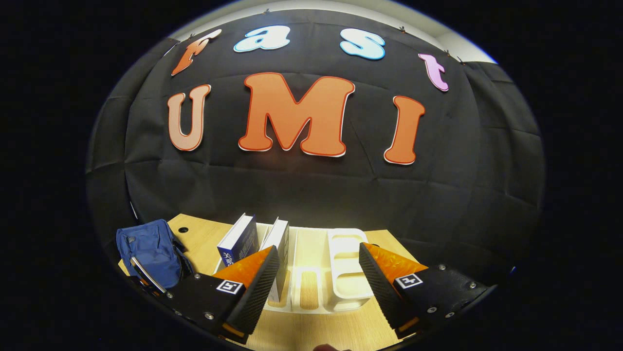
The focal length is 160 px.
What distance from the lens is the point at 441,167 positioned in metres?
0.526

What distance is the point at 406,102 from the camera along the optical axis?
1.398ft

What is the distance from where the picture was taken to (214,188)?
54.4 cm

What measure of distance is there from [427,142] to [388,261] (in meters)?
0.615

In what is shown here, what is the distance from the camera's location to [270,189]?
552mm

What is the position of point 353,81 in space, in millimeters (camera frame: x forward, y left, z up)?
(400, -129, 362)

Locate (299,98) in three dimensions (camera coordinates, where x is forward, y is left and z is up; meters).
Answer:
(0.414, 0.042, 0.280)

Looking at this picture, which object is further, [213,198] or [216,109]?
[213,198]

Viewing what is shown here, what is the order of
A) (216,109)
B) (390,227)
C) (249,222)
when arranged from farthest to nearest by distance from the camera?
(390,227) → (216,109) → (249,222)

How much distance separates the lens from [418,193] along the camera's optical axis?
584 millimetres

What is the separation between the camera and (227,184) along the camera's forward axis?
537 mm

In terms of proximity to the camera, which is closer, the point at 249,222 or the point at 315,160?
the point at 249,222

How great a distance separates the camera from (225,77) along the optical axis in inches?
14.15

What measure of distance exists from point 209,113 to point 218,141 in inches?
4.89

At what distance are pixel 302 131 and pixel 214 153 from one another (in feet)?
1.076

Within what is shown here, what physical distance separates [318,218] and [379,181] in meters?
0.300

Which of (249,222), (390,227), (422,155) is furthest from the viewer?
(390,227)

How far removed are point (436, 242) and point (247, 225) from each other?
0.984 metres

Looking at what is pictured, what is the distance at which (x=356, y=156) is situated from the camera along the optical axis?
507mm

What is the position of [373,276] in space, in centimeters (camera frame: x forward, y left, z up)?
(9.0, -4.6, -8.3)

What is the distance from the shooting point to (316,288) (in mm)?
335

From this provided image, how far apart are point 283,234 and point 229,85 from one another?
540 mm

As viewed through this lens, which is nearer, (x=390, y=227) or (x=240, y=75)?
(x=240, y=75)
